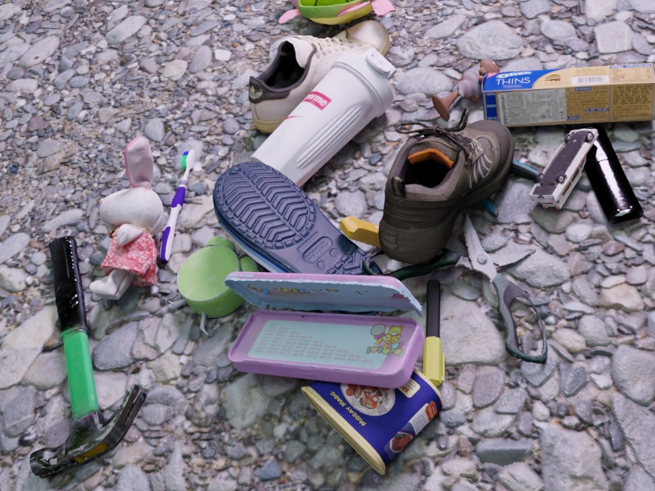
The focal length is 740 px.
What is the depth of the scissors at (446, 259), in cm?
79.9
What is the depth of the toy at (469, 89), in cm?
98.2
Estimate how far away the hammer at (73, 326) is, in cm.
89.0
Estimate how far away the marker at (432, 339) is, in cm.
79.7
